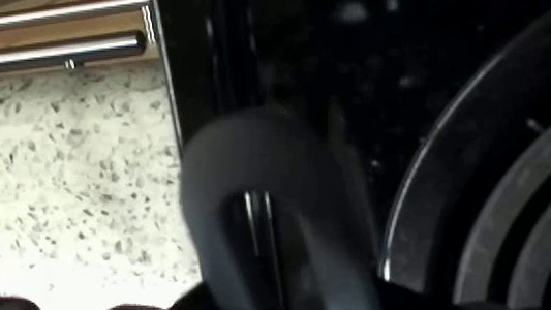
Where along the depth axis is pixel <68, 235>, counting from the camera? approximately 0.283 m
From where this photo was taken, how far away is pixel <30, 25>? approximately 0.460 m
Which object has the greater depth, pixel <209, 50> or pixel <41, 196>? pixel <41, 196>
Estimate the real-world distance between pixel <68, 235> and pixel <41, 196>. approximately 0.018 m
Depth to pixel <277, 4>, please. approximately 0.190 m
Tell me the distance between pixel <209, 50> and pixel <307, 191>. approximately 0.062 m
